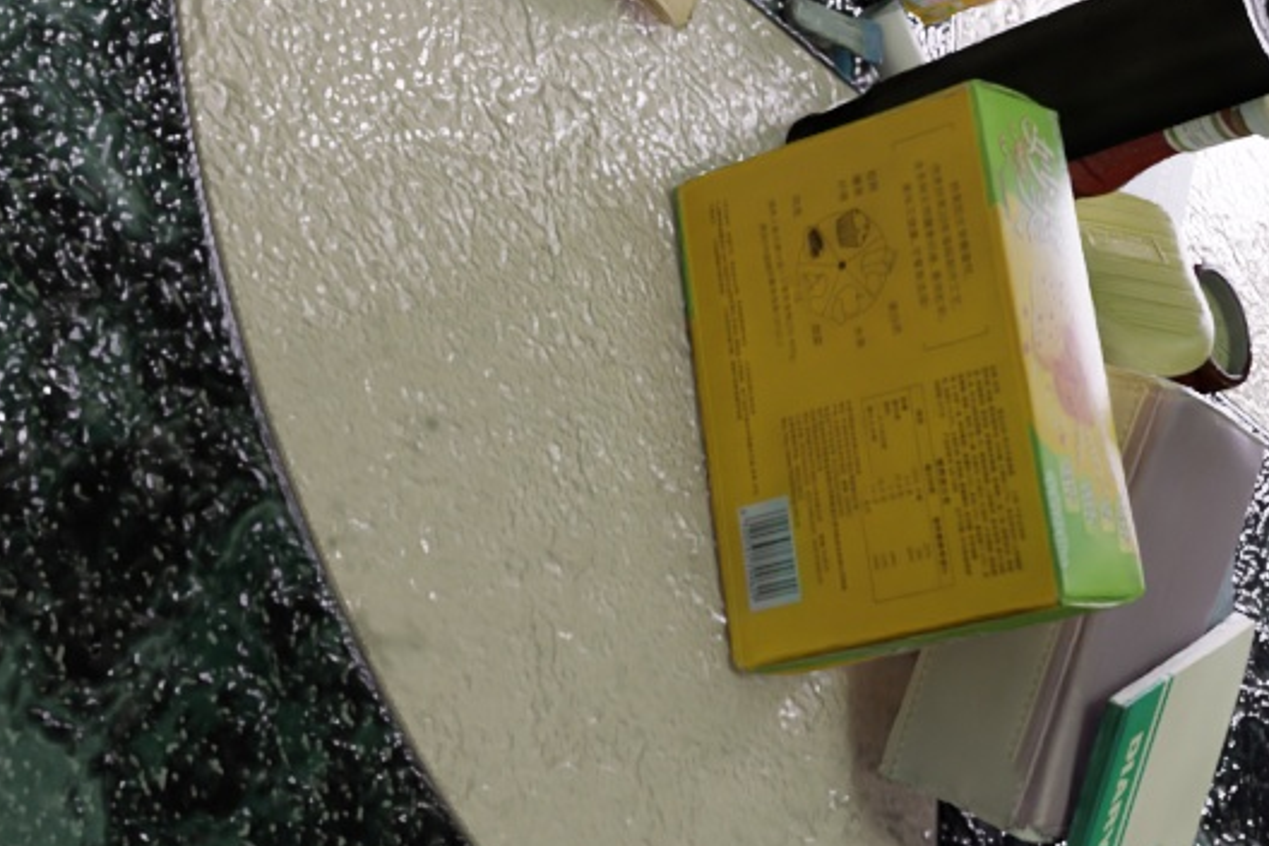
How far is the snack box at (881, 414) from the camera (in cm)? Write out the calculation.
Edges: (848, 123), (945, 638)
Real size ≈ 21.3 cm
Size in pixels = √((945 - 848)² + (638 - 123)²) = 524 px
Focal length ≈ 2210 px
Depth = focal length × real size / size in pixels = 2210 × 21.3 / 524 = 89.8 cm
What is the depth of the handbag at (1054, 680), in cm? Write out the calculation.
Edges: (1222, 410), (949, 804)
Real size ≈ 21.1 cm
Size in pixels = √((1222 - 949)² + (804 - 410)²) = 479 px
Depth = focal length × real size / size in pixels = 2210 × 21.1 / 479 = 97.4 cm
